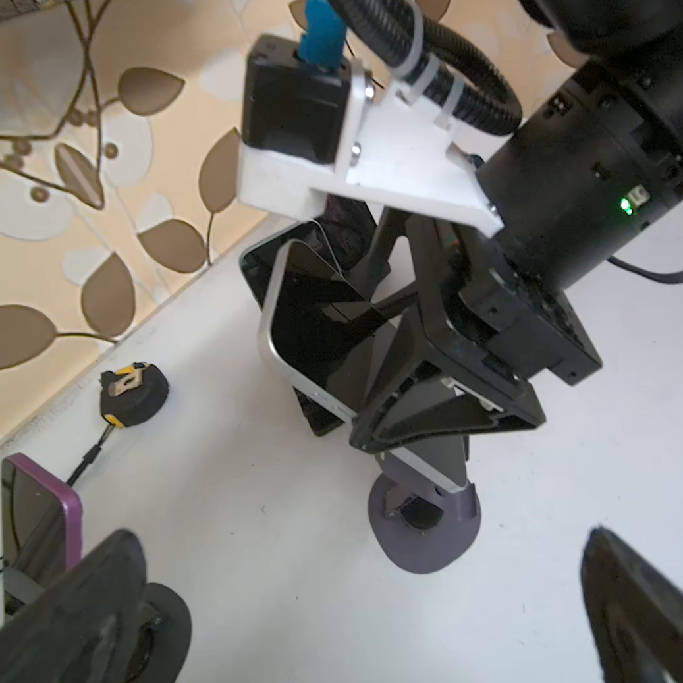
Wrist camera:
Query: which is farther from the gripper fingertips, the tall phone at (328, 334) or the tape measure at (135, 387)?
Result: The tape measure.
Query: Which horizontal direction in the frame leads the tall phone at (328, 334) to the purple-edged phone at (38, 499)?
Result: Left.
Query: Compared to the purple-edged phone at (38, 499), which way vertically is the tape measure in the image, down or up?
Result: Up.
